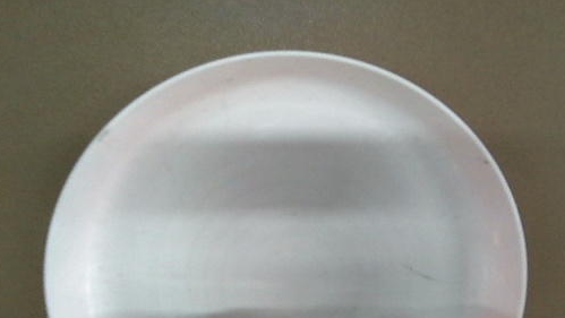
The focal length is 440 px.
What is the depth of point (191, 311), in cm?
18.7
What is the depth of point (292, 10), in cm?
16.3
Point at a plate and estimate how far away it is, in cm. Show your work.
Position in the image: (288, 198)
Edges: (52, 218), (523, 239)
Size in pixels = sqrt((523 - 52)^2 + (239 - 218)^2) = 471 px
Physical size ≈ 17.4 cm
Depth = focal length * physical size / size in pixels = 440 * 17.4 / 471 = 16.3 cm
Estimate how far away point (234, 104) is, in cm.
16.5
